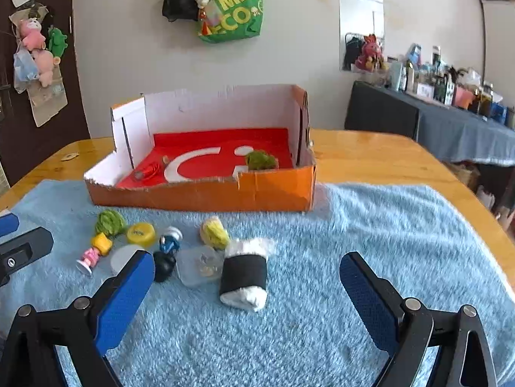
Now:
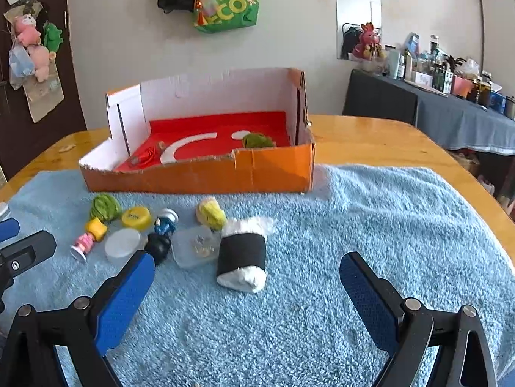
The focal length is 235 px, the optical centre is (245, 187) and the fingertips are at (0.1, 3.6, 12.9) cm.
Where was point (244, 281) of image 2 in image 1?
[246, 300]
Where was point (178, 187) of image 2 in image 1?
[182, 204]
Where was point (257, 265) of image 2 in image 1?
[258, 285]
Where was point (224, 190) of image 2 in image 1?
[227, 208]
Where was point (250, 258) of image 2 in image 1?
[251, 277]
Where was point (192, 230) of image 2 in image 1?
[196, 249]
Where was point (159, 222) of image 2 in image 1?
[164, 240]
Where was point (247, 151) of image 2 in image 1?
[250, 173]
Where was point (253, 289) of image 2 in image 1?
[254, 308]
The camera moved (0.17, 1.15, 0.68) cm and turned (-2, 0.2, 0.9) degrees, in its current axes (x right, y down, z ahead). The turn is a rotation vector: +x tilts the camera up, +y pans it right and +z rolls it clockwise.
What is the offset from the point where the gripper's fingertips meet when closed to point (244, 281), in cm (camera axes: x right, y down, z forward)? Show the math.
In image 1: (246, 300)
Lens distortion: small
With the camera's turn undone = (246, 300) rotated by (2, -0.2, -0.9) degrees = (247, 290)
Disparity in y = 290 - 281 = 9 px, too small to triangulate
Depth by eye ~ 13.9 cm
Right of the camera ~ -0.1 cm
Down from the camera ~ 5.9 cm
From the fingertips = (right, down, depth) - fingertips = (-0.1, 5.9, 13.9) - (0.1, 3.6, 12.9) = (-0.2, 2.3, 1.0) cm
Between the fingers? no
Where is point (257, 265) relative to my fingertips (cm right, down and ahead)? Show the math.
In image 1: (258, 285)
Lens distortion: too large to triangulate
Depth by eye ~ 14.9 cm
Right of the camera ~ 0.8 cm
Down from the camera ~ 5.2 cm
From the fingertips = (right, down, depth) - fingertips = (0.8, 5.2, 14.9) - (0.1, 3.6, 12.9) = (0.7, 1.6, 2.0) cm
Between the fingers? no
